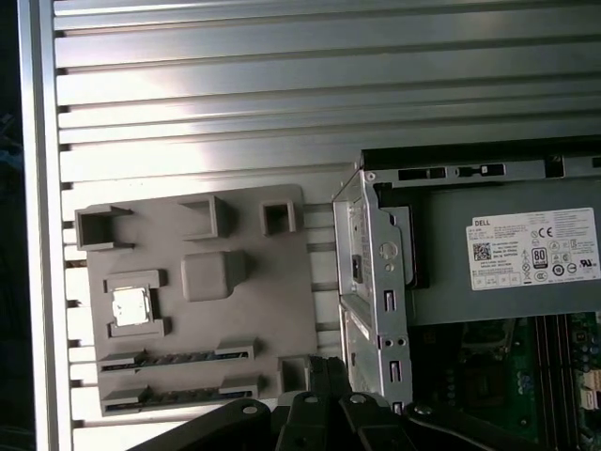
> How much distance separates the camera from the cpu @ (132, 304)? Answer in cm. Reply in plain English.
From the viewpoint of this photo, the cpu @ (132, 304) is 35.3 centimeters away.
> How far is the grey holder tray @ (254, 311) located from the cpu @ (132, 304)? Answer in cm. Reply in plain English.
The actual distance between the grey holder tray @ (254, 311) and the cpu @ (132, 304) is close to 11.6 centimeters.
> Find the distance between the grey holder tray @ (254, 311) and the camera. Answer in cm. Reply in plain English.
The camera sees the grey holder tray @ (254, 311) at a depth of 36.6 centimeters.
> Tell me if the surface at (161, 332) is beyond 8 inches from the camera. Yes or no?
Yes.
